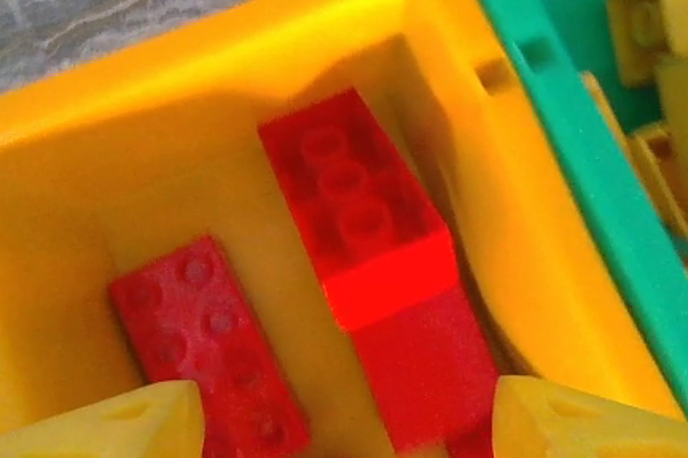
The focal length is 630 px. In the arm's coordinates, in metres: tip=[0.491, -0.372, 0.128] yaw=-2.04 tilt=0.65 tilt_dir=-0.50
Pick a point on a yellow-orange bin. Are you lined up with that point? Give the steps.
Yellow-orange bin: at (187, 51)
Spot straight below the gripper: (338, 361)
Offset right in the image ≈ -0.030 m
Offset up in the image ≈ 0.066 m
Image right, in the arm's axes = (cos(yaw), sin(yaw)) = (cos(-2.04), sin(-2.04)) = (-0.452, -0.892)
Image up, in the arm's axes = (-sin(yaw), cos(yaw)) = (0.892, -0.452)
Move = offset right × image right + offset up × image up = -0.030 × (-0.452, -0.892) + 0.066 × (0.892, -0.452) = (0.072, -0.003) m
Goal = tip + move = (0.491, -0.372) + (0.072, -0.003) = (0.563, -0.375) m
Distance to move = √(0.072² + (-0.003)²) = 0.072 m
Lined up (within 0.02 m)? 0.072 ≥ 0.02, so no
